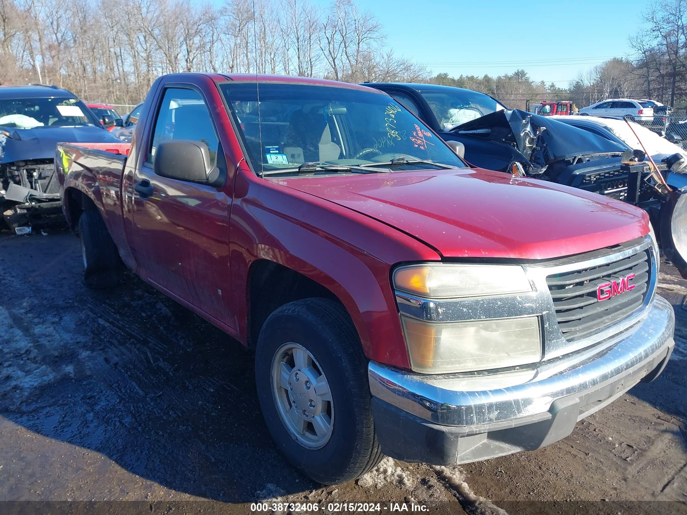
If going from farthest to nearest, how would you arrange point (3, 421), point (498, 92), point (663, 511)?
1. point (498, 92)
2. point (3, 421)
3. point (663, 511)

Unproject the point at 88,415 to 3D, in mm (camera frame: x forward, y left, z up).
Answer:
(3090, 1489, -927)

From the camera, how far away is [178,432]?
114 inches

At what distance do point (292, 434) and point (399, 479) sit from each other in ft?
1.84

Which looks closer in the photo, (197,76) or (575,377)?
(575,377)

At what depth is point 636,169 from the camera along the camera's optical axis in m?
4.50

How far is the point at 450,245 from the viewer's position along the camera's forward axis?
1.94 m

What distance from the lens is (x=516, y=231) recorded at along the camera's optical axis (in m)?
2.08

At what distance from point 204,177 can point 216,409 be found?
1.36 metres

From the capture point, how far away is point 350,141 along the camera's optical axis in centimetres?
332

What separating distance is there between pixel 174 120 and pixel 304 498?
8.21 feet

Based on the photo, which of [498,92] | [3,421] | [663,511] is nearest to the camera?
[663,511]

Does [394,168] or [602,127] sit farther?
[602,127]

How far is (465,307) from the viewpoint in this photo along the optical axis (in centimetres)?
190

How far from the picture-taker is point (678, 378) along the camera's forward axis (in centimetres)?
349

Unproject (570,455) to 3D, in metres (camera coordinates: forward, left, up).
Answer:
(2.74, -1.18, -1.02)

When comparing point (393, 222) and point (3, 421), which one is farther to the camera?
point (3, 421)

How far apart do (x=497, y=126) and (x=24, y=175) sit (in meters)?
6.02

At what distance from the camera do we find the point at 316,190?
253 centimetres

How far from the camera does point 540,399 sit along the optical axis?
6.29ft

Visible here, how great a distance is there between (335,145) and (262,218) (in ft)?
2.99

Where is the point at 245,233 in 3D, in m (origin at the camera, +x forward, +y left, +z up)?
(2.64, 0.49, 0.12)

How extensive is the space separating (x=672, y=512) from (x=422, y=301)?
1.58 metres
